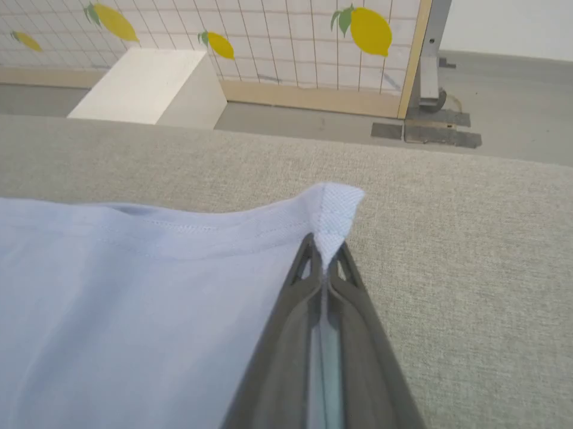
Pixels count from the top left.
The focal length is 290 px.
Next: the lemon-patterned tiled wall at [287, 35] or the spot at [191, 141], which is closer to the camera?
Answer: the spot at [191, 141]
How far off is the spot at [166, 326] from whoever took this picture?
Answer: 14.9 centimetres
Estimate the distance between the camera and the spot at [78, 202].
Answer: 20.7 centimetres
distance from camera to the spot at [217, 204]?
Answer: 19.3 centimetres
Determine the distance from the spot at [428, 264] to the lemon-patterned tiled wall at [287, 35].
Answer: 61.8 centimetres
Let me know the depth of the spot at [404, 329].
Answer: 13.8 centimetres
